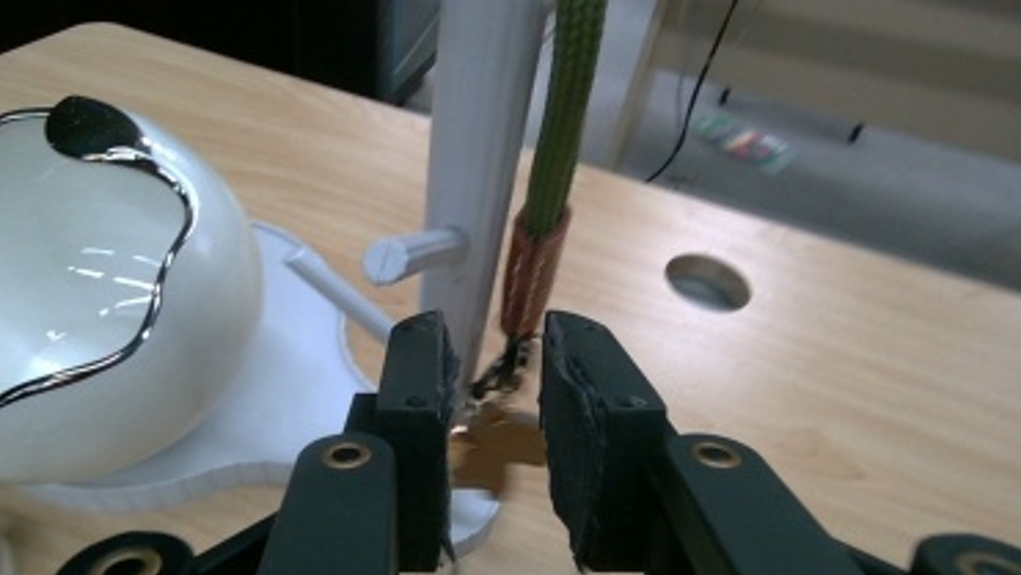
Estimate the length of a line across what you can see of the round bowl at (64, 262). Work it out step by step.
Physical size ≈ 12.2 cm
Opposite edges: (63, 100), (63, 480)
Size in the image = 480 − 100 = 380 px
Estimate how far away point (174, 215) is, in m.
0.238
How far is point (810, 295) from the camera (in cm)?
34.9
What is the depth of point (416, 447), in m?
0.076
